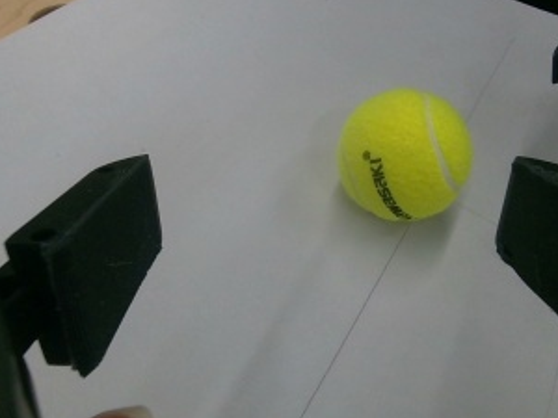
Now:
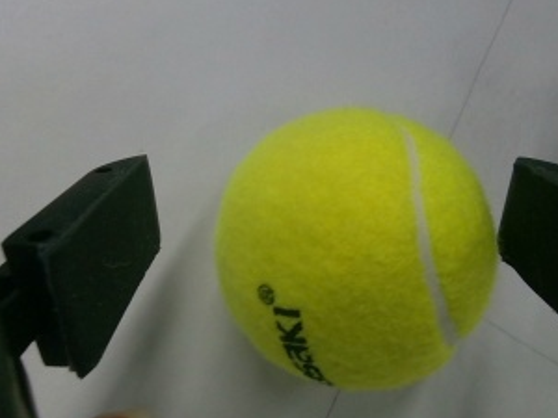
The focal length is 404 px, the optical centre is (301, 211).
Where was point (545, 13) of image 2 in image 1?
[533, 53]
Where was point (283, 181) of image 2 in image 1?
[372, 112]
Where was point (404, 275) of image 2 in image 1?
[423, 142]
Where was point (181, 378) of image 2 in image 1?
[316, 231]
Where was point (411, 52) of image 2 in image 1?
[438, 80]
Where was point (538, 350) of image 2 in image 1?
hidden
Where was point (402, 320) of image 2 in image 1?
[423, 161]
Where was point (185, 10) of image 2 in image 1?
[302, 62]
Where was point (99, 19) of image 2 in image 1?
[258, 69]
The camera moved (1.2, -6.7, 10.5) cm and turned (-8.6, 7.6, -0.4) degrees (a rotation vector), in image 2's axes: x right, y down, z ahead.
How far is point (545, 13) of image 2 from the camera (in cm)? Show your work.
In image 1: (533, 53)
Lens distortion: small
With the camera's turn undone = (533, 53) rotated by (8.6, -7.6, 0.4) degrees = (481, -7)
Parallax in x = 481 − 545 = -64 px
Pixels from centre = 481 − 301 = 180 px
Depth = (focal length × move right − pixels from centre × move ahead) ÷ parallax = (404 × 1.2 − 180 × 10.5) ÷ (-64) = (484.8 − 1890) ÷ (-64) = -1405.2 ÷ (-64) = 22.0 cm
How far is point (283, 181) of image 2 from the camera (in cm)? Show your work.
In image 1: (372, 112)
Lens distortion: small
With the camera's turn undone = (372, 112) rotated by (8.6, -7.6, 0.4) degrees = (321, 47)
Parallax in y = 47 − 181 = -134 px
Pixels from centre = 47 − 211 = -164 px
Depth = (focal length × move down − pixels from centre × move ahead) ÷ parallax = (404 × (-6.7) − (-164) × 10.5) ÷ (-134) = (-2706.8 − (-1722)) ÷ (-134) = -984.8 ÷ (-134) = 7.3 cm
